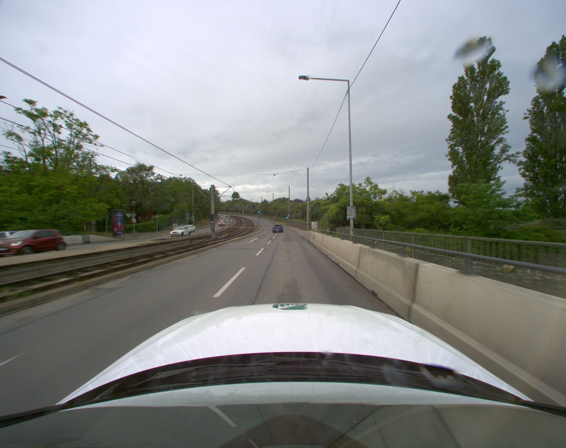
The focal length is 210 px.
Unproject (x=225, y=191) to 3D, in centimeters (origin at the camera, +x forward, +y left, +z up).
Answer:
(2596, 752, 383)

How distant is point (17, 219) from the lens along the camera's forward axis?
20326 mm

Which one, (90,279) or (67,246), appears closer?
(90,279)

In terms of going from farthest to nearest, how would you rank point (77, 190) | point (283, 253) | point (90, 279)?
point (77, 190) > point (283, 253) > point (90, 279)

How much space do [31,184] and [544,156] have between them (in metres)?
62.2

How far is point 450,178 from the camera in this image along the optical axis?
31.9 m

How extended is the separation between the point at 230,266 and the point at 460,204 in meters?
33.8

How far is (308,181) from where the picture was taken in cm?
3797

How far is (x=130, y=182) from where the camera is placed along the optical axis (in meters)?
53.3

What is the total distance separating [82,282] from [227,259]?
479 centimetres

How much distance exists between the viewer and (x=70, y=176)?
22.8 m

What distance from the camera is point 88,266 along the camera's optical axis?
28.8ft

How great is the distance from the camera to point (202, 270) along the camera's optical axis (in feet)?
23.5

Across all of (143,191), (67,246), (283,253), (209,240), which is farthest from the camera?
(143,191)

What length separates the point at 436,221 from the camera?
2679cm

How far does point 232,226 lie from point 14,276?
52.7m

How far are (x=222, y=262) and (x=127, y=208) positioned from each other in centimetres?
5546

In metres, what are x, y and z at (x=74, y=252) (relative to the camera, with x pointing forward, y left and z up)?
(12.90, 12.94, -1.77)

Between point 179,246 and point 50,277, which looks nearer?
point 50,277

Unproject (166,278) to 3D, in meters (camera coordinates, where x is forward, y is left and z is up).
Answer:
(6.09, 3.45, -1.57)

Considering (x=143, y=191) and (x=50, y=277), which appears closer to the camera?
(x=50, y=277)

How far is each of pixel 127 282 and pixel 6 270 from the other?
5745 millimetres

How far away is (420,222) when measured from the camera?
26.2 metres
